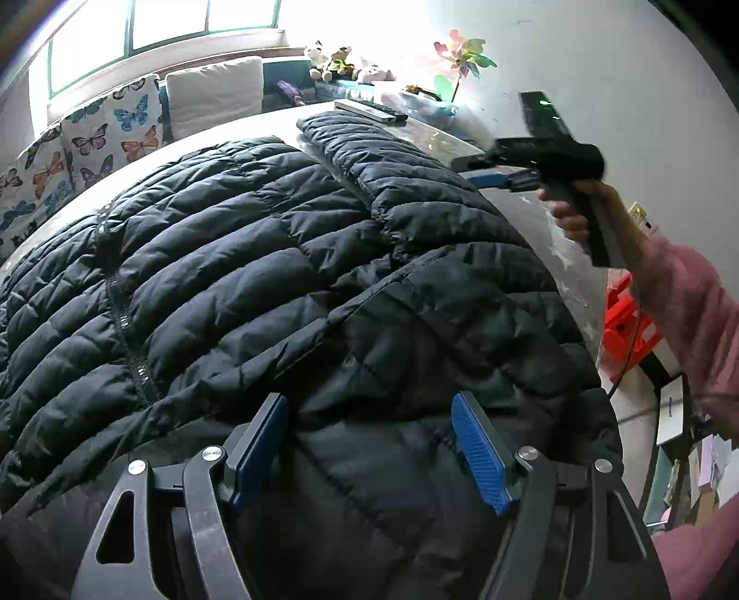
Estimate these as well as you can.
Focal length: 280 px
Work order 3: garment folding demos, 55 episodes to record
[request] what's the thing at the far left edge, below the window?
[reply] It's a white cushion or fabric with a colorful butterfly print.
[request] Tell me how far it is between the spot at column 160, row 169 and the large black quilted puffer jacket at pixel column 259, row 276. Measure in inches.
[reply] roughly 9.5 inches
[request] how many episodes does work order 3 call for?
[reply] Work order 3 calls for 55 episodes.
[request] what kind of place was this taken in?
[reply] Indoor room, by a window
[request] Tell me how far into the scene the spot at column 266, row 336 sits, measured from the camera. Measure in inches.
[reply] roughly 5.9 inches
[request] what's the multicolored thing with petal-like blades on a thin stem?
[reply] It looks like a toy pinwheel.
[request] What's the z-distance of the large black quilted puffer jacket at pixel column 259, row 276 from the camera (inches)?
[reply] roughly 6.8 inches
